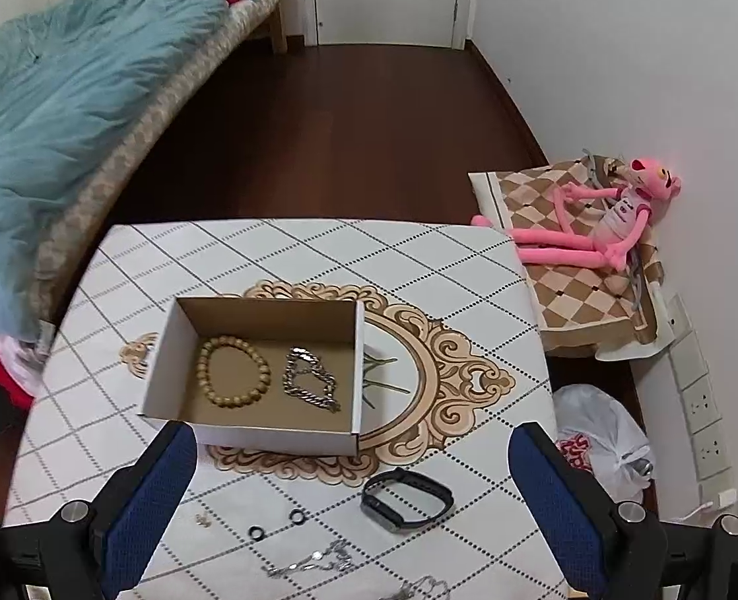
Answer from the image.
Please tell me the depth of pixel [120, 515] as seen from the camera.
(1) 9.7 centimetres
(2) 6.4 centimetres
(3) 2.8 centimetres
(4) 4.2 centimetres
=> 2
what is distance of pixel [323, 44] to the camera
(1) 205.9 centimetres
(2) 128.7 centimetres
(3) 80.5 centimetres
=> 1
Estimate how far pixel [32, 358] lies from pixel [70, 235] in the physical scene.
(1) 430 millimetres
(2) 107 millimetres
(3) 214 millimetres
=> 3
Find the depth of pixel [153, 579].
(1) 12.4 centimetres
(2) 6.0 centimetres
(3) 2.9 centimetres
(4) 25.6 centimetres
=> 4
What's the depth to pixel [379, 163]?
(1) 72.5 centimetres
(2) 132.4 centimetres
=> 2
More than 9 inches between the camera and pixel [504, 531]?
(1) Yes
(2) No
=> 1
